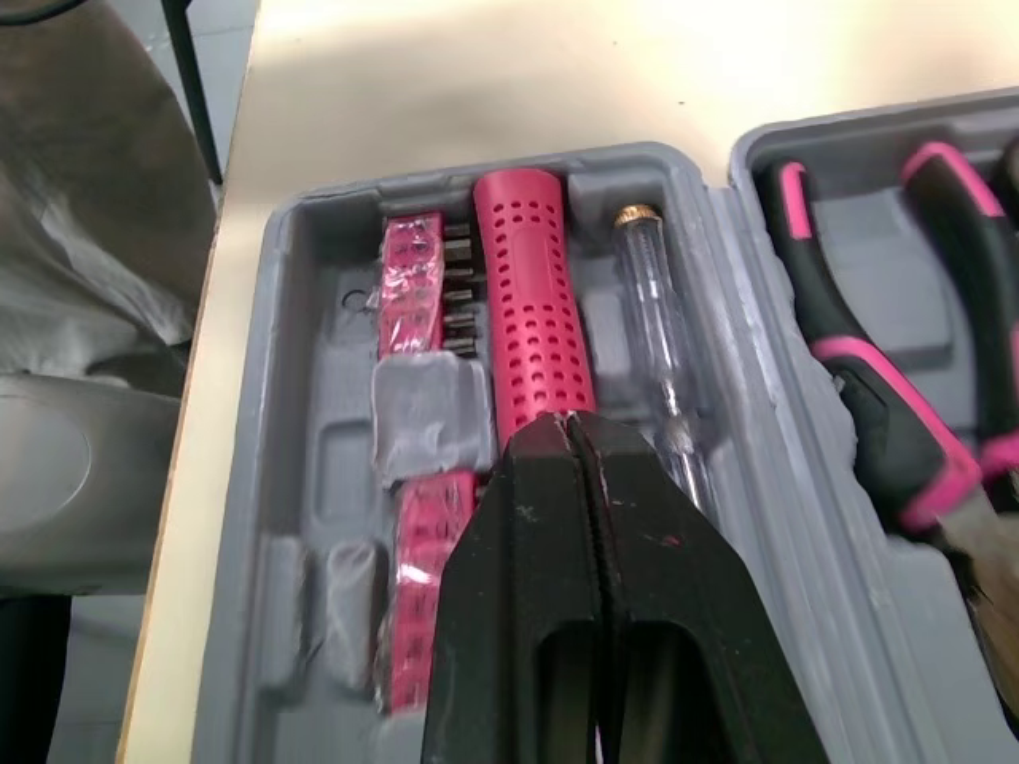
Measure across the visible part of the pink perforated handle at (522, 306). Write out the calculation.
Physical span ≈ 2.1 cm
Opposite edges: (489, 310), (575, 301)
Apparent span = √((575 − 489)² + (310 − 301)²) = 86 px
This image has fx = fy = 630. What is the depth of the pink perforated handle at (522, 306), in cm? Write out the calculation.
Distance = focal length × physical span / apparent span = 630 × 2.1 / 86 = 15.4 cm
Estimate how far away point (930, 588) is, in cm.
11.7
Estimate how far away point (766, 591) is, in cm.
12.0
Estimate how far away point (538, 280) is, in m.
0.158
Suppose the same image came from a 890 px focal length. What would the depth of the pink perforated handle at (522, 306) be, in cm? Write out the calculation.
Distance = focal length × physical span / apparent span = 890 × 2.1 / 86 = 21.7 cm
